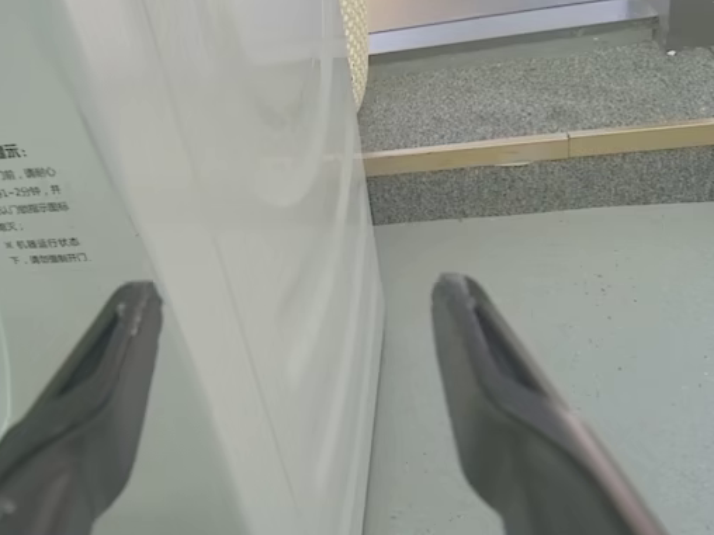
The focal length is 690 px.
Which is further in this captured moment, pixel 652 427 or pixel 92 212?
pixel 652 427

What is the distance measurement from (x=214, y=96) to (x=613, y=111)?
0.772m

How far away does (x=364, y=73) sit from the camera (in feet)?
3.244

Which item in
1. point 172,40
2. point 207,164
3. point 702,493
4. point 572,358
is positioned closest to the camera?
point 172,40

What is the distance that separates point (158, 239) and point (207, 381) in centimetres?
6.8

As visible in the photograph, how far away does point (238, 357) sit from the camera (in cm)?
31.5

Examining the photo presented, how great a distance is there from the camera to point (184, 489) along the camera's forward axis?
12.22 inches

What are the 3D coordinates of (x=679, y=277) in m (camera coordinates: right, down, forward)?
(0.374, 0.010, 0.847)

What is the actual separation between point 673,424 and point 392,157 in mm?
455

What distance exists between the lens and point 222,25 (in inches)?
11.84

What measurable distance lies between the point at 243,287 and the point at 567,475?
26.1 centimetres

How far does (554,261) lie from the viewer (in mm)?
892

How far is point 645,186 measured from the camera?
94.1 cm

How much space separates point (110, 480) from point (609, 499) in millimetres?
55

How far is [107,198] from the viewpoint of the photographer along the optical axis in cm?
21.7

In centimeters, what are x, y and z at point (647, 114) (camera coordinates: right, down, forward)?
(37.6, -20.1, 92.2)

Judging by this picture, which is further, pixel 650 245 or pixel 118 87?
pixel 650 245

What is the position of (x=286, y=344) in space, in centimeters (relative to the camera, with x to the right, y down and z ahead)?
(-4.1, 4.3, 39.7)

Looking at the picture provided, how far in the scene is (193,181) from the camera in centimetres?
26.6

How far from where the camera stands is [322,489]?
472mm

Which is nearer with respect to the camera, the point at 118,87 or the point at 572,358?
the point at 118,87

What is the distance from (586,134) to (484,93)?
0.629 ft

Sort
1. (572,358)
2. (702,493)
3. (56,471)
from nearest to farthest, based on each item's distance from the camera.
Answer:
(56,471), (702,493), (572,358)
